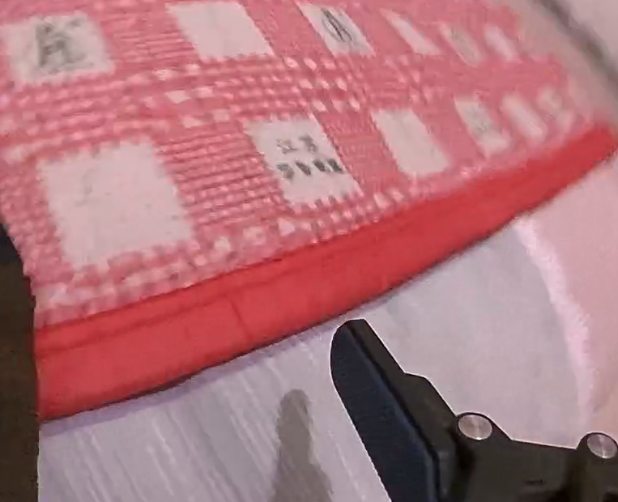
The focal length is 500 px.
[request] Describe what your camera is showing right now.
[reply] A red and white checked cloth with a plain red border lies on a pale surface, with a dark gripper finger reaching in from the bottom right.
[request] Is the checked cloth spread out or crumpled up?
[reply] Spread out
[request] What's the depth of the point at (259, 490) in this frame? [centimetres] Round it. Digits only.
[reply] 13
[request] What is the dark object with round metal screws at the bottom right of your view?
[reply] Part of your gripper
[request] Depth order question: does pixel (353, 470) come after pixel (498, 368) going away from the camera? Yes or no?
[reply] no
